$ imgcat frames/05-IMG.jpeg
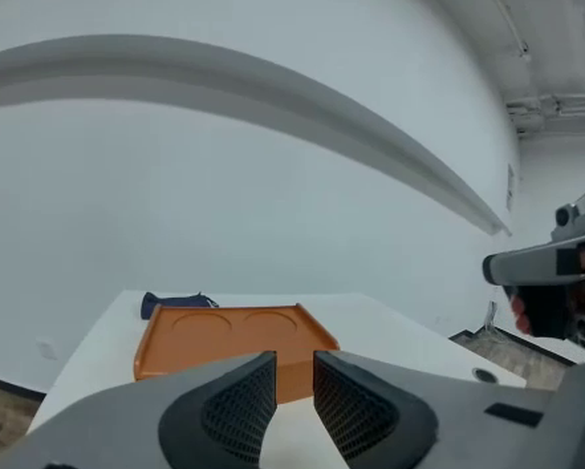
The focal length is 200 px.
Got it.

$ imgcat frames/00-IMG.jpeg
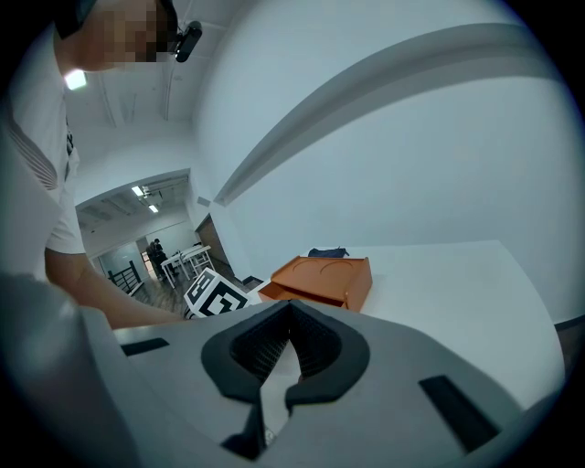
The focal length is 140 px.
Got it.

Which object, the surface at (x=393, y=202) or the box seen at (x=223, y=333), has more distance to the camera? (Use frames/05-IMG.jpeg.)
the surface at (x=393, y=202)

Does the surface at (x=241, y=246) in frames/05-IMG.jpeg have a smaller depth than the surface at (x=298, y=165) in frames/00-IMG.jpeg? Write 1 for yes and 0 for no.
1

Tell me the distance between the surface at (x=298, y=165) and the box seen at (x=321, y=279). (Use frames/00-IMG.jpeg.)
roughly 78.9 cm

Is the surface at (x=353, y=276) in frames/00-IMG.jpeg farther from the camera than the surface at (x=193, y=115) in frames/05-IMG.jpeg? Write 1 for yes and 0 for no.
0

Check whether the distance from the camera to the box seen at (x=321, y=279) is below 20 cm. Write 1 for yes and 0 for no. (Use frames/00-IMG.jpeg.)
0

